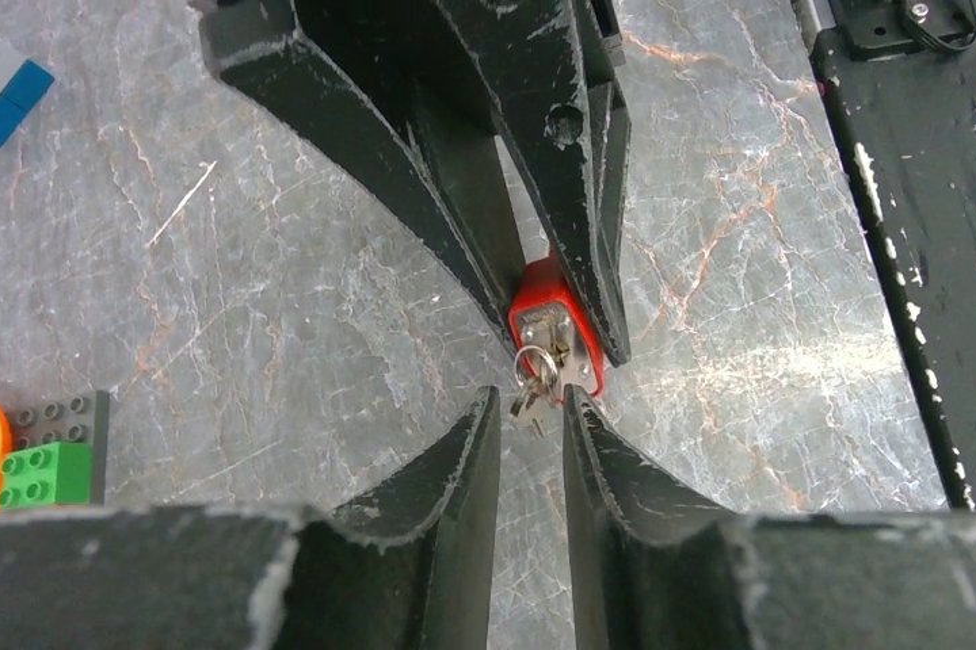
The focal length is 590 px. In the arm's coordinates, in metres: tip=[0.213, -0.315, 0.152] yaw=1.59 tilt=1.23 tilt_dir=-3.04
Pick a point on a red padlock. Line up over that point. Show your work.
Red padlock: at (546, 317)
Where the gripper would land: (535, 404)
Gap right in the picture ≈ 0.005 m
Gap up in the picture ≈ 0.021 m
Picture right, in the arm's axes = (cos(yaw), sin(yaw)) = (cos(1.59), sin(1.59)) = (-0.019, 1.000)
Picture up, in the arm's axes = (-sin(yaw), cos(yaw)) = (-1.000, -0.019)
Move = gap right * picture right + gap up * picture up = 0.005 * (-0.019, 1.000) + 0.021 * (-1.000, -0.019) = (-0.021, 0.005) m
Target = tip + move = (0.213, -0.315) + (-0.021, 0.005) = (0.192, -0.310) m
Length of the move = sqrt((-0.021)^2 + 0.005^2) = 0.022 m
Lined up already (within 0.02 m)? 0.022 >= 0.02, so no
